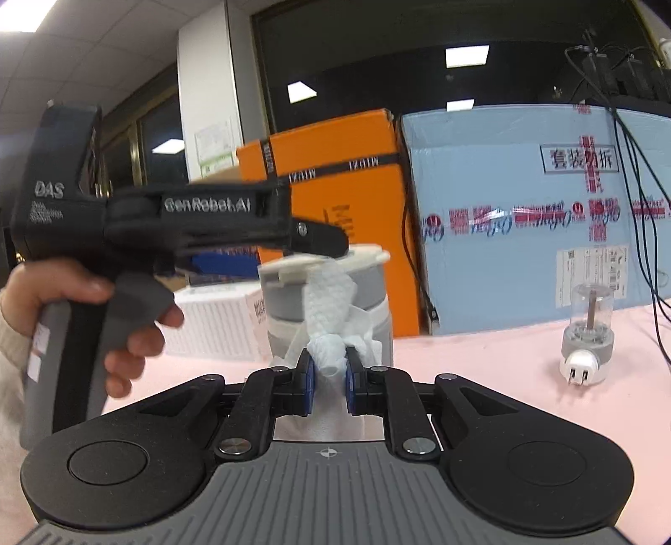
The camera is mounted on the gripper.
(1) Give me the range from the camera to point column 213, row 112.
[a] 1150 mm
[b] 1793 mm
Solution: b
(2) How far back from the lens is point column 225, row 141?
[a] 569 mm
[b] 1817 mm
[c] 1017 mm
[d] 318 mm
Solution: b
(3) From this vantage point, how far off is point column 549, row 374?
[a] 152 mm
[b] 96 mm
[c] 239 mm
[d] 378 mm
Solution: c
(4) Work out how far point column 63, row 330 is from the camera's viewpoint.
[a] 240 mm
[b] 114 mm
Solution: b
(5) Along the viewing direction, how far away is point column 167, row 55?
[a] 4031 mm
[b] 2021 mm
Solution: b
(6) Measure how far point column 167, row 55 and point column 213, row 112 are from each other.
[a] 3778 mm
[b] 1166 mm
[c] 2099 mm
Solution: b
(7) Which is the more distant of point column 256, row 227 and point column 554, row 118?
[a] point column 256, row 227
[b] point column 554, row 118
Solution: b
